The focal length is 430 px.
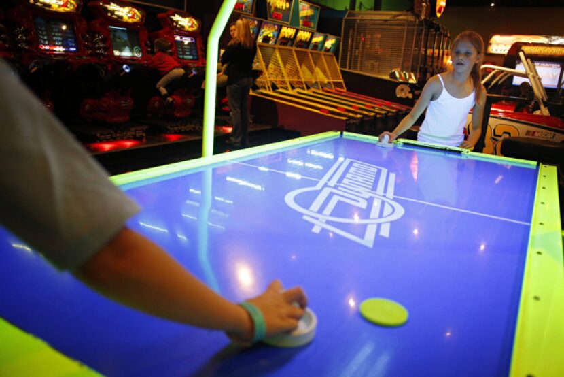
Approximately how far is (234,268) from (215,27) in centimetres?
122

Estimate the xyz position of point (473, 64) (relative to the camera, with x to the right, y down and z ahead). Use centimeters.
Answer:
(119, -77, 269)

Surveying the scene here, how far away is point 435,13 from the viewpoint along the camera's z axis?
9.13 metres

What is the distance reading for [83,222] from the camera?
0.40 m

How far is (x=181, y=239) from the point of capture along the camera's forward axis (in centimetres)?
113

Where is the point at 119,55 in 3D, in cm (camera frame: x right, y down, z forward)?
(-191, -156, 511)

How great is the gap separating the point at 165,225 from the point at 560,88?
6.38 metres

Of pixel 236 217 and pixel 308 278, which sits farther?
pixel 236 217

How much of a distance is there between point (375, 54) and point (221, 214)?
790 centimetres

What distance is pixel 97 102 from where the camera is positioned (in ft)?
15.8

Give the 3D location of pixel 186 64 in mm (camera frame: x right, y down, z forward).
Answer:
(-1211, -1573, 5508)

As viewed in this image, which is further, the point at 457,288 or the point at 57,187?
the point at 457,288

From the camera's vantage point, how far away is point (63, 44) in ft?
14.6

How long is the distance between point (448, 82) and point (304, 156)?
1.11 meters

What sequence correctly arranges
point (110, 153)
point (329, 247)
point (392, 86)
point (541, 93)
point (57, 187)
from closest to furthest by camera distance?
1. point (57, 187)
2. point (329, 247)
3. point (110, 153)
4. point (541, 93)
5. point (392, 86)

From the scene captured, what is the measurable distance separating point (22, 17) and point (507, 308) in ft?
15.1

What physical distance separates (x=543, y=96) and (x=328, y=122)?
259 centimetres

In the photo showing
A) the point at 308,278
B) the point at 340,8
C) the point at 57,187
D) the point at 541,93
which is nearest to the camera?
the point at 57,187

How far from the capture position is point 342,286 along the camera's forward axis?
3.19 ft

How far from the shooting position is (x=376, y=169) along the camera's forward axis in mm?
2127

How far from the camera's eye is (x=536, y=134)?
4.29 metres

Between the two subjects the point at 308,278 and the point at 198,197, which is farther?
the point at 198,197

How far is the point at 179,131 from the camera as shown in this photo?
5.59 metres
